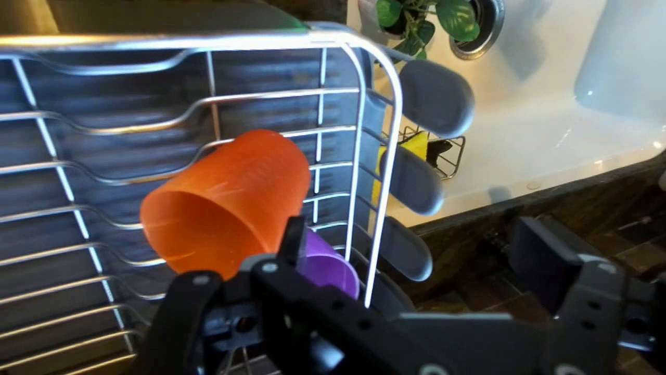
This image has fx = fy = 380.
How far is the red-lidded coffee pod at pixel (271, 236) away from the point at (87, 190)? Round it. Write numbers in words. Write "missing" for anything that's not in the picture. missing
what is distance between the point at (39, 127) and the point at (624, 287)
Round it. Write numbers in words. Twenty-six centimetres
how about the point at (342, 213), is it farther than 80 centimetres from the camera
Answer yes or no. No
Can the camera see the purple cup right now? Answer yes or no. Yes
